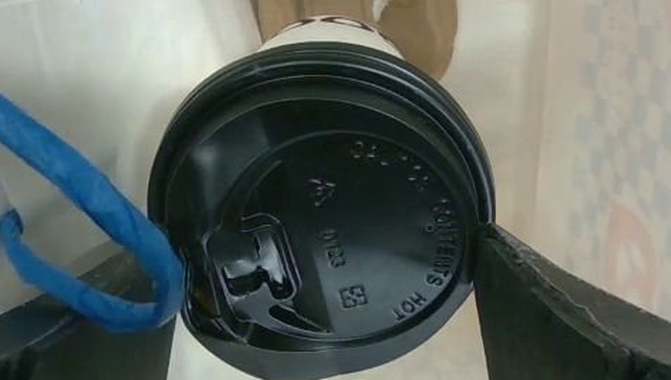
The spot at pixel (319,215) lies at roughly 140 mm from the camera.
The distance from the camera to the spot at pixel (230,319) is 148 mm.
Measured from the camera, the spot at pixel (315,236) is 143 mm away.
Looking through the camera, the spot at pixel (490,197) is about 143 mm away.
